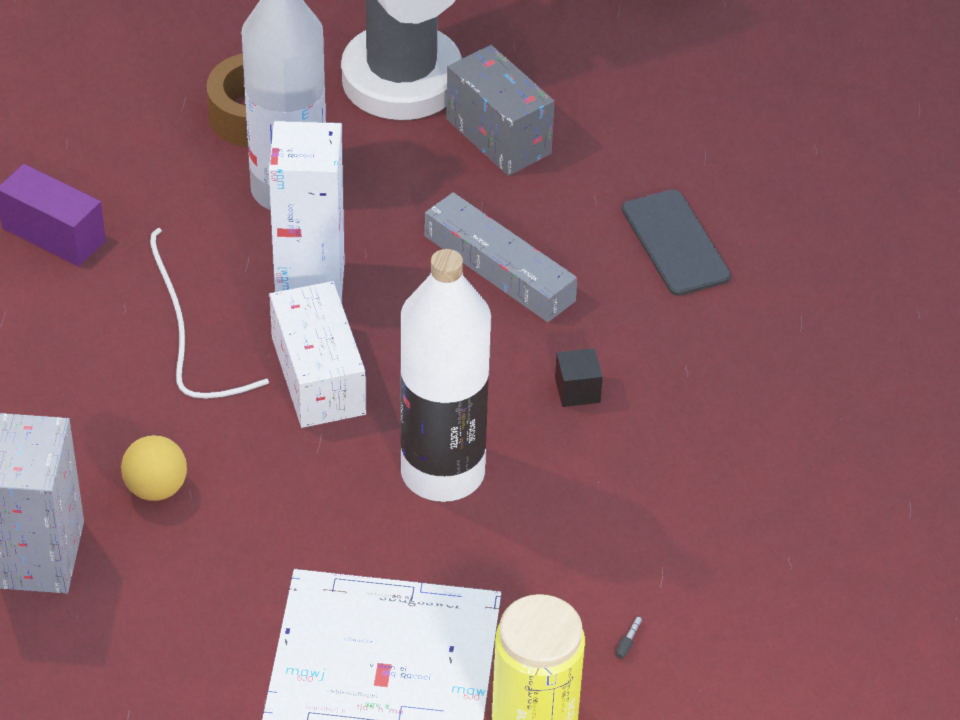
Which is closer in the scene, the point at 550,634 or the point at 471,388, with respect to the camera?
the point at 550,634

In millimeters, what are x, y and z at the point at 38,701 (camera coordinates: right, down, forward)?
(-426, 329, 2527)

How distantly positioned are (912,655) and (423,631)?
1.585ft

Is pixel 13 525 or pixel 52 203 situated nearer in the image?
pixel 13 525

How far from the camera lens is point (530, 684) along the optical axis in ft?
7.909

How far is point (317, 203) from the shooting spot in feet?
9.050

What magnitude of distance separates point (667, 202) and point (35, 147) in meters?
0.735

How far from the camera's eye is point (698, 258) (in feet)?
9.632

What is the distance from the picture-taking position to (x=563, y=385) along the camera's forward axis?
277.0 cm

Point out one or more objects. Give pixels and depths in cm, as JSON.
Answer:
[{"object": "phone", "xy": [676, 242], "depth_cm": 295.2}, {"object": "box", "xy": [307, 204], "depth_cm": 276.0}]

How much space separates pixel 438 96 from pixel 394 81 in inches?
2.16

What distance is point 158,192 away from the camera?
299.9 cm

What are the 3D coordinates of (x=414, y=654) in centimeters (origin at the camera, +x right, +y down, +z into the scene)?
(-6.4, 28.9, 257.3)

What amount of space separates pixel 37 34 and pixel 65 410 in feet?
2.000

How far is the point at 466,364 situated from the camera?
8.383 feet

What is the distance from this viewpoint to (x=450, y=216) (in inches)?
115.26

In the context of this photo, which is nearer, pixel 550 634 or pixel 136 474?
pixel 550 634

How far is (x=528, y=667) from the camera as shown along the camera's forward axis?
2.399 metres
